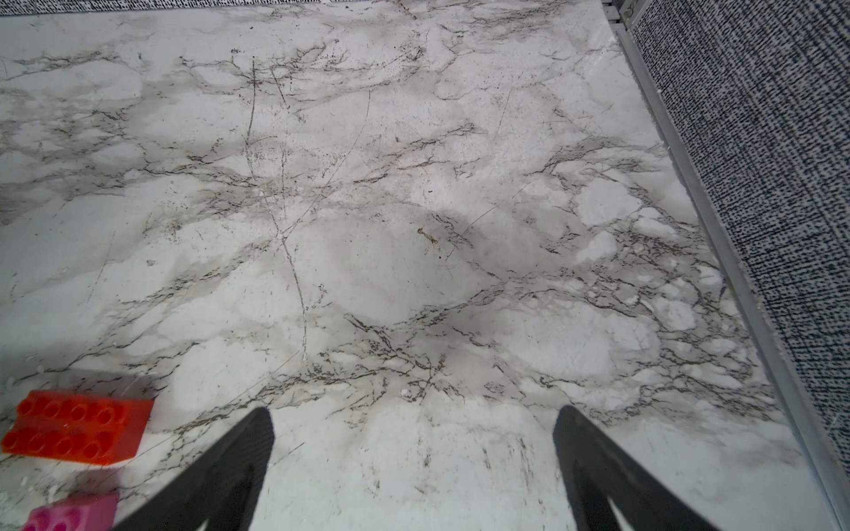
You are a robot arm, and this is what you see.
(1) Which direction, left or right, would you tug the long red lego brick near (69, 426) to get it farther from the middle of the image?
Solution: left
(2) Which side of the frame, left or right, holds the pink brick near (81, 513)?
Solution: left
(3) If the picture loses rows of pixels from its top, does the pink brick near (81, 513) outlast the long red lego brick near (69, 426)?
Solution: yes
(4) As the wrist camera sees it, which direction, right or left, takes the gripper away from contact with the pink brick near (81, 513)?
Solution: right
